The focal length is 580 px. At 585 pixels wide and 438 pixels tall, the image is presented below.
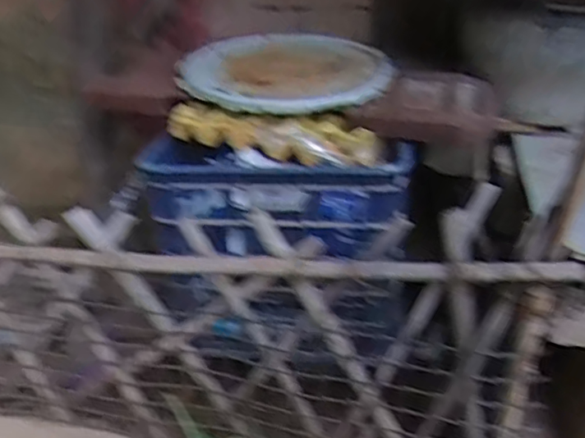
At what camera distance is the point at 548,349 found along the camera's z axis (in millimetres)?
697

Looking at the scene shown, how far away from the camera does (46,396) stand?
0.959 metres

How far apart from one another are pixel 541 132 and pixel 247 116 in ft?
1.403

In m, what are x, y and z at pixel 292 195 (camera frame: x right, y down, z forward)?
(0.000, -0.030, 0.730)

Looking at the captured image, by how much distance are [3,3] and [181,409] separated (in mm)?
922

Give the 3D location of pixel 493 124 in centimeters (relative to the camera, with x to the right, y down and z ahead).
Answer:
(28.3, -13.4, 81.1)

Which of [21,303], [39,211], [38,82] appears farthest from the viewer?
[39,211]

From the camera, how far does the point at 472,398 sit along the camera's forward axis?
75.1 cm

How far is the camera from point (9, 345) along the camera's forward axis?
2.989 ft

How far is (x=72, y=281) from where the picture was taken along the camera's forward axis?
80.0cm

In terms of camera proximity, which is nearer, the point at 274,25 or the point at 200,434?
the point at 200,434

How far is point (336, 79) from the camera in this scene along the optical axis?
899 millimetres

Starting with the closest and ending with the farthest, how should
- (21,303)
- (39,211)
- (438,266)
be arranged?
(438,266)
(21,303)
(39,211)

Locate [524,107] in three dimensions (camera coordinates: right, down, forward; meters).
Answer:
(0.351, -0.168, 0.868)

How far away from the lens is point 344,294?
79.1 cm

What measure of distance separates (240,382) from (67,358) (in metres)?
0.274

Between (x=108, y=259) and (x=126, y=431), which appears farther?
(x=126, y=431)

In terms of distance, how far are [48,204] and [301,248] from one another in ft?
3.228

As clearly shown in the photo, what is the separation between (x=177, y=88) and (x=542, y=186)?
0.544 m

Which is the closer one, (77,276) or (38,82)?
(77,276)

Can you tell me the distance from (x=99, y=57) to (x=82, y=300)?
427mm

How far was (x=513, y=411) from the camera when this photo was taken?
0.746m

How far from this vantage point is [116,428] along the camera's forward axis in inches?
37.59
